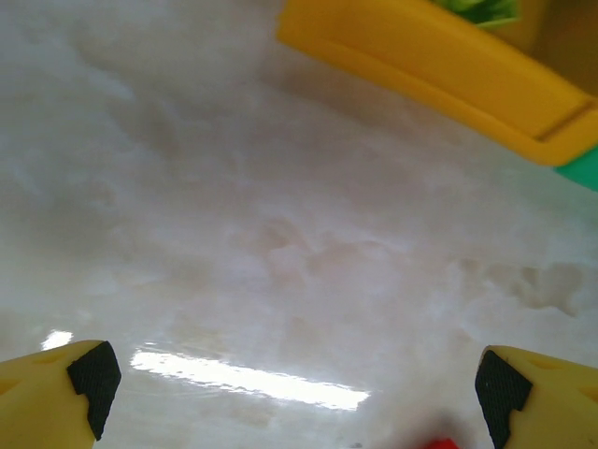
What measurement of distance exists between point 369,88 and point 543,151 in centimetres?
7.1

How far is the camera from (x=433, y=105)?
0.131 metres

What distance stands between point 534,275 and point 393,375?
89 mm

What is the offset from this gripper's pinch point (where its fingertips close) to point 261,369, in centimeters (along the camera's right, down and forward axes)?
(-1.5, 2.7, 6.6)

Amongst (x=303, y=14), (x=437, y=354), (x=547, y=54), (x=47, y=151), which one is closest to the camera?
(x=303, y=14)

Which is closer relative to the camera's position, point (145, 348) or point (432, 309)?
point (145, 348)

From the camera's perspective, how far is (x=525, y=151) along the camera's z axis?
13.9 centimetres

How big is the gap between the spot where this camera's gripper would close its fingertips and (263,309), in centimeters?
6.4

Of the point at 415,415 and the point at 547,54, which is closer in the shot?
the point at 547,54

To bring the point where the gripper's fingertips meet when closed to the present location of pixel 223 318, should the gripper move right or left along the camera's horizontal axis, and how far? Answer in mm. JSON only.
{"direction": "left", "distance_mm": 30}

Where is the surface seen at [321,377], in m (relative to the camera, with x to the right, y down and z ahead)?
(0.013, 0.068, 0.167)

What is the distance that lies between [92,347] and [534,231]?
195 mm

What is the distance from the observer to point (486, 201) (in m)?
0.173

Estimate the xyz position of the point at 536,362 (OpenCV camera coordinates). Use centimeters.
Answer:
(5.4, 3.0, 8.0)

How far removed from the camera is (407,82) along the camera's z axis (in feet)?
0.403

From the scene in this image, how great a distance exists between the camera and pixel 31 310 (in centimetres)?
13.6

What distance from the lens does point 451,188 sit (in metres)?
0.168

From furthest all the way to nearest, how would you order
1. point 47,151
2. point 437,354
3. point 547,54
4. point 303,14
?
point 437,354
point 547,54
point 47,151
point 303,14

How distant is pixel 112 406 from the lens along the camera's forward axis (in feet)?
0.486

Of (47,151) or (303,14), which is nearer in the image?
(303,14)

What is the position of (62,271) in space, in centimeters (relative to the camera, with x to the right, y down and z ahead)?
(-8.7, 1.7, 13.7)

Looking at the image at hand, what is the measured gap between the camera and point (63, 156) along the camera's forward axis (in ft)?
0.432

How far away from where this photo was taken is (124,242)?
14.0 cm

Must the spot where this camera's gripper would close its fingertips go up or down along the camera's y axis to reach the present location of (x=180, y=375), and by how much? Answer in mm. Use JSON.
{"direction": "down", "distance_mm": 27}

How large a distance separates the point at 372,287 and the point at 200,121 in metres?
0.102

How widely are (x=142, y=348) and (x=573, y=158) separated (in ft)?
0.603

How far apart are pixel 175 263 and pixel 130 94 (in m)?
0.065
